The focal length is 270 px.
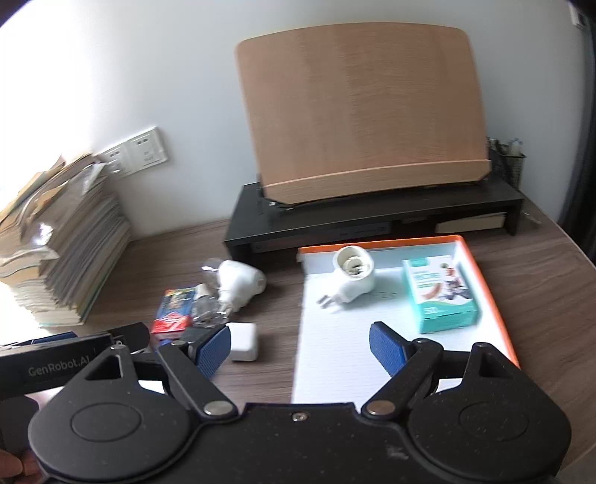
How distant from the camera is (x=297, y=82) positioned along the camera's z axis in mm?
344

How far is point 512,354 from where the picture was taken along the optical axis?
0.643 ft

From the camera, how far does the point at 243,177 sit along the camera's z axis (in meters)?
0.55

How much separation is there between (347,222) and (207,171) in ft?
1.09

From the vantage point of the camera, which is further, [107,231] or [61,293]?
[107,231]

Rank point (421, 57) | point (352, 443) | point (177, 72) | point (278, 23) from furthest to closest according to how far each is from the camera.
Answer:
point (177, 72)
point (278, 23)
point (421, 57)
point (352, 443)

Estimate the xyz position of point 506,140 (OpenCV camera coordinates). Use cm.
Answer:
(48.2, -27.9, 46.6)

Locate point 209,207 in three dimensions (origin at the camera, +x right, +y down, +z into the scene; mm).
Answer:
(-199, -119, 587)

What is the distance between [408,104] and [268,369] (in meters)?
0.41

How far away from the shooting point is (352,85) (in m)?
0.34

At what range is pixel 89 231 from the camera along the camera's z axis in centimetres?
46.1

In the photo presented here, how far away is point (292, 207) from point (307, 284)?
0.12 meters

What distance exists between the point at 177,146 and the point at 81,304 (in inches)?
14.84

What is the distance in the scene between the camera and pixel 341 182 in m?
0.39

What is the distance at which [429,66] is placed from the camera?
31.4cm

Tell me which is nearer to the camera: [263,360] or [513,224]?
[263,360]

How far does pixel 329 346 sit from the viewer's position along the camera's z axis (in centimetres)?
30.7

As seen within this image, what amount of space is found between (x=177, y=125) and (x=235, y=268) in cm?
34.0

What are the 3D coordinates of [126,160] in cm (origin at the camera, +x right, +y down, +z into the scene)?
(-38.5, -22.4, 50.2)

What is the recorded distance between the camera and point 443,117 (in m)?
0.35

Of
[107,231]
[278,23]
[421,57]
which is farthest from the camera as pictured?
[107,231]

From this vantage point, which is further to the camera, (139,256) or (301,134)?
(139,256)

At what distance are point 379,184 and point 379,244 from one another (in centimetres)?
9.7
